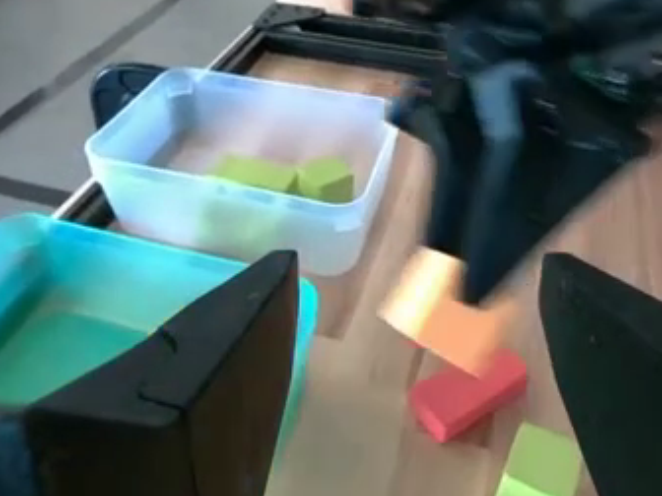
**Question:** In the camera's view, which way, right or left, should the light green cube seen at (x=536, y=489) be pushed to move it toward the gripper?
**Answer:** left

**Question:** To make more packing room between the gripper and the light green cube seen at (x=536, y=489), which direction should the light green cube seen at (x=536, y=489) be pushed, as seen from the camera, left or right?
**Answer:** right

